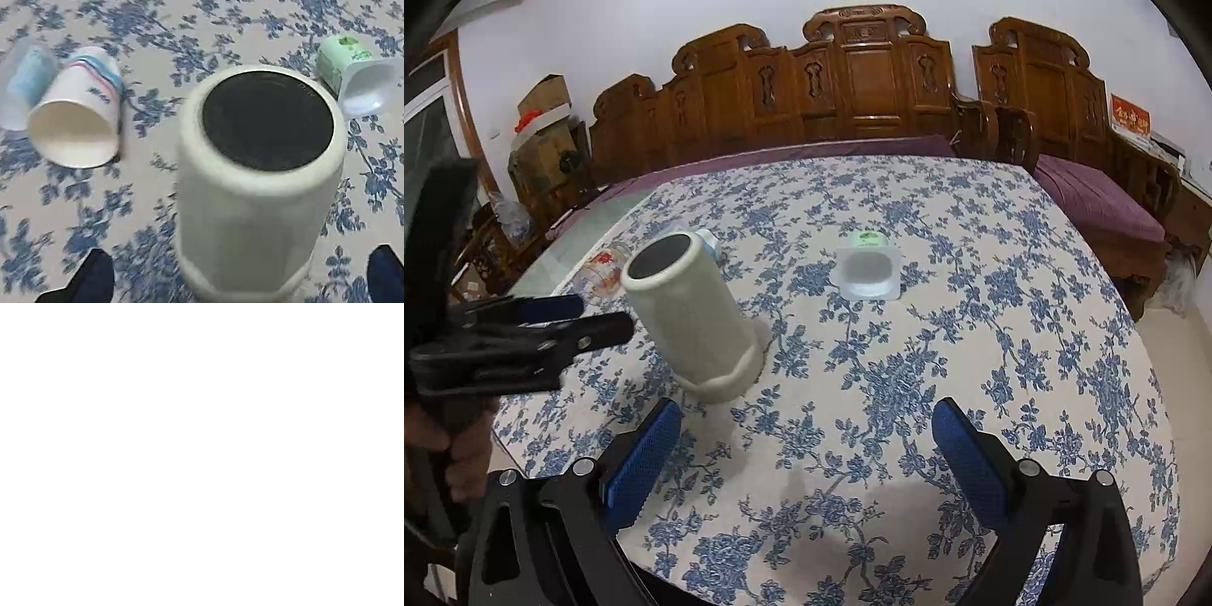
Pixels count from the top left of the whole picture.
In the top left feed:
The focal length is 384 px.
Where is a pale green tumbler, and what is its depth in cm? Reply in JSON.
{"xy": [339, 60], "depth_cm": 31.8}
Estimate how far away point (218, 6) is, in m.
0.439
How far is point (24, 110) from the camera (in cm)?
28.7
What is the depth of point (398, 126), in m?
0.337
